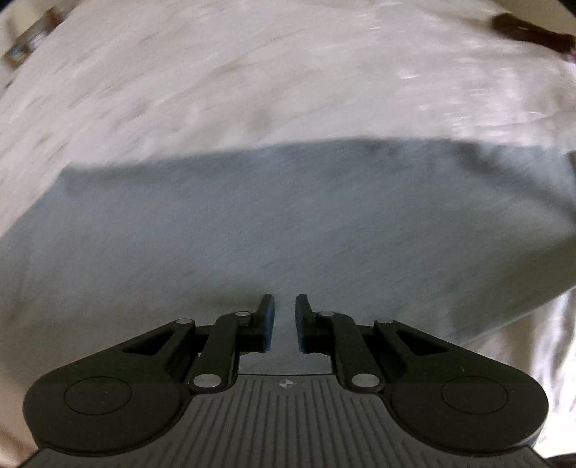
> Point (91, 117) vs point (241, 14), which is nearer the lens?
point (91, 117)
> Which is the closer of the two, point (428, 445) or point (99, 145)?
point (428, 445)
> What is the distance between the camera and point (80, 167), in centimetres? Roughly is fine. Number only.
23
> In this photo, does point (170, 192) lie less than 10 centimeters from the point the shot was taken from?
no
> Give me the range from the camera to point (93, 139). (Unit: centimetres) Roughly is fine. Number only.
24
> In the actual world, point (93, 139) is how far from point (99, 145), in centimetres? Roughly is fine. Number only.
2
